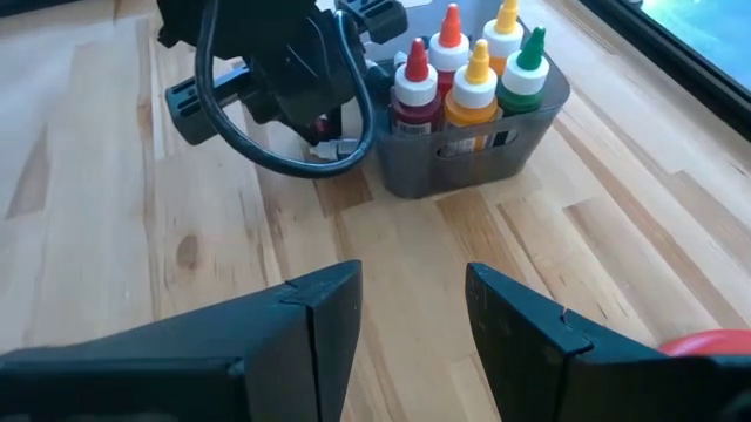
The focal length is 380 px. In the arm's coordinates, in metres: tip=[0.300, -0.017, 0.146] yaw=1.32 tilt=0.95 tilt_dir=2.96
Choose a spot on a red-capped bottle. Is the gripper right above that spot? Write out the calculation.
Red-capped bottle: at (415, 99)
Spot straight below the gripper: (424, 379)
Error right in the image ~ 0.005 m (measured in the arm's xy plane; from this camera angle, the point appears left of the landing spot)
Error up in the image ~ 0.146 m
Image right, in the arm's axes = (cos(yaw), sin(yaw)) = (cos(1.32), sin(1.32)) = (0.248, 0.969)
Image up, in the arm's axes = (-sin(yaw), cos(yaw)) = (-0.969, 0.248)
Move = error right * image right + error up * image up = 0.005 * (0.248, 0.969) + 0.146 * (-0.969, 0.248) = (-0.140, 0.041) m
Target = tip + move = (0.300, -0.017) + (-0.140, 0.041) = (0.160, 0.024) m
Length of the move = sqrt((-0.140)**2 + 0.041**2) = 0.146 m
Lined up (within 0.02 m)? 0.146 >= 0.02, so no
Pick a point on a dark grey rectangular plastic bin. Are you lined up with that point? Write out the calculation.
Dark grey rectangular plastic bin: at (420, 174)
Spot straight below the gripper: (424, 379)
Error right in the image ~ 0.007 m
Error up in the image ~ 0.132 m
Image right, in the arm's axes = (cos(yaw), sin(yaw)) = (cos(1.32), sin(1.32)) = (0.248, 0.969)
Image up, in the arm's axes = (-sin(yaw), cos(yaw)) = (-0.969, 0.248)
Move = error right * image right + error up * image up = 0.007 * (0.248, 0.969) + 0.132 * (-0.969, 0.248) = (-0.126, 0.040) m
Target = tip + move = (0.300, -0.017) + (-0.126, 0.040) = (0.174, 0.023) m
Length of the move = sqrt((-0.126)**2 + 0.040**2) = 0.132 m
Lined up (within 0.02 m)? 0.132 >= 0.02, so no
